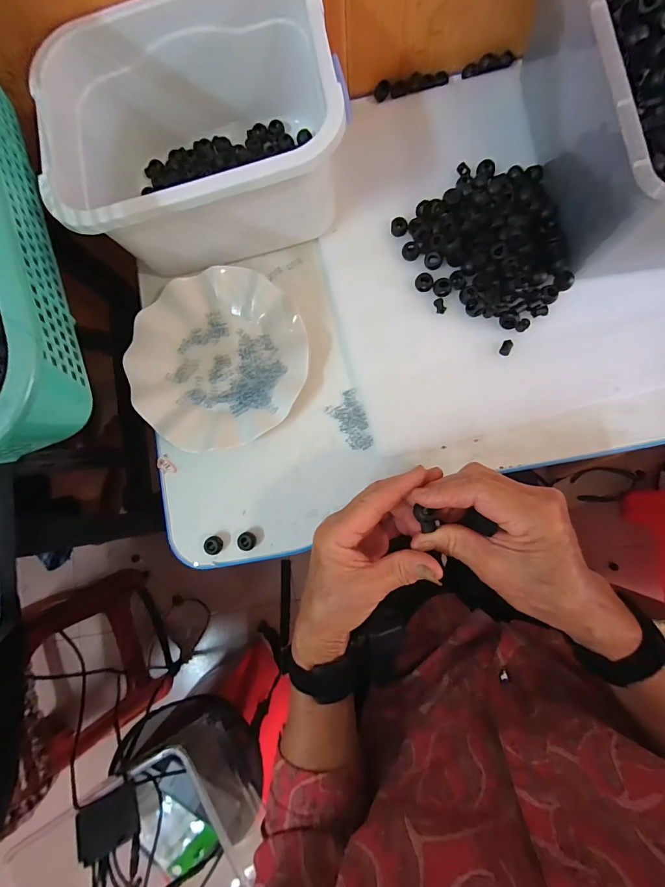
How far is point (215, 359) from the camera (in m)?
0.381
